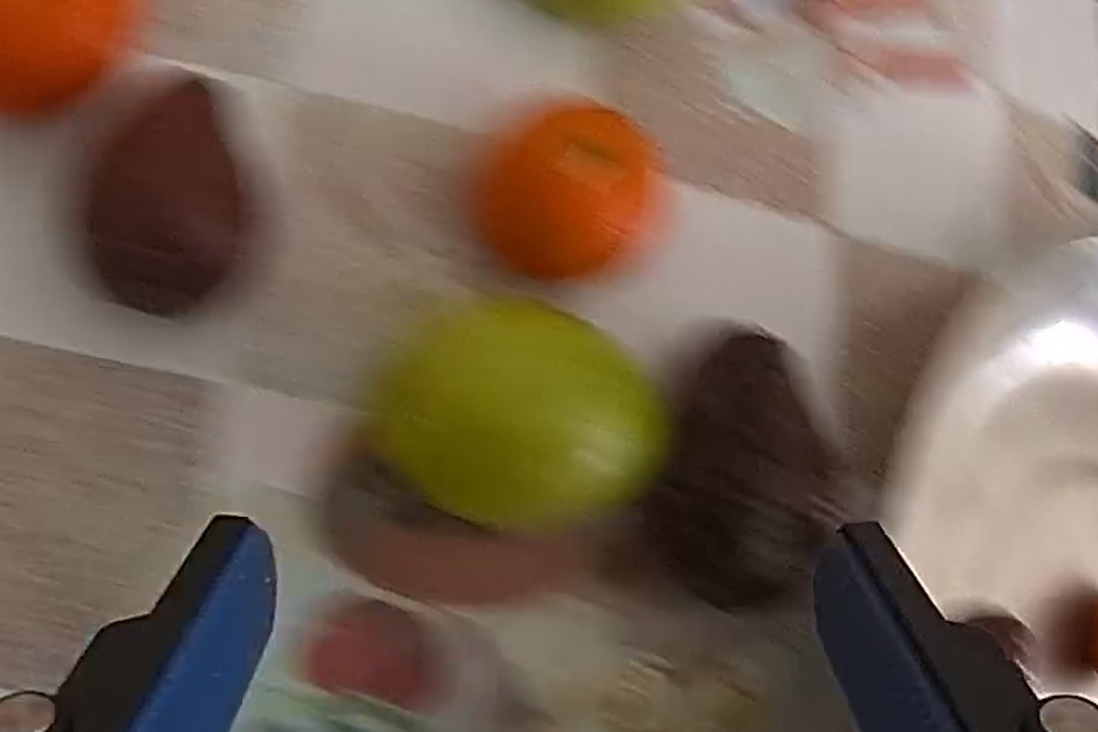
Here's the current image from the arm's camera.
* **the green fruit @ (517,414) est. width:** 4.5 centimeters.
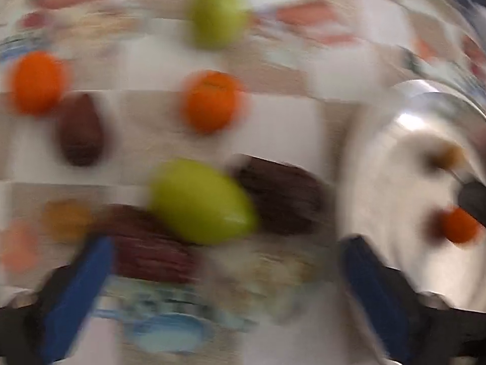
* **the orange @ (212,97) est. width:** 3.1 centimeters.
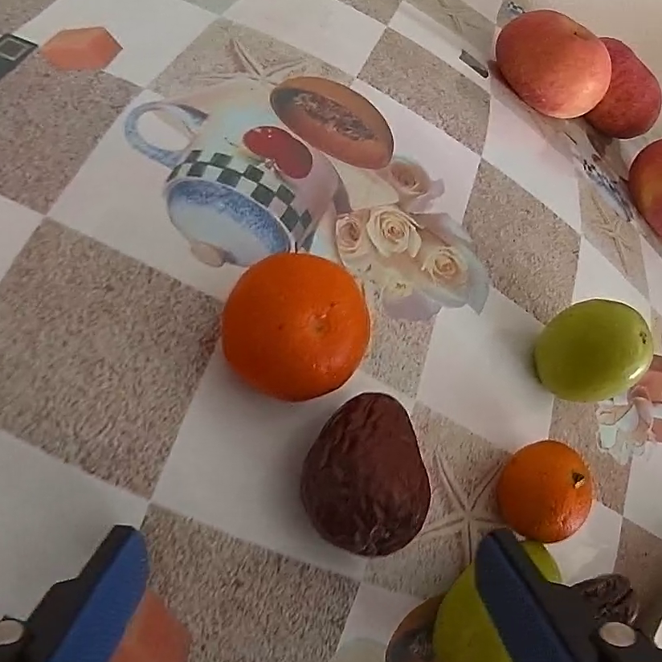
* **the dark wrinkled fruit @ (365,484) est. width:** 3.3 centimeters.
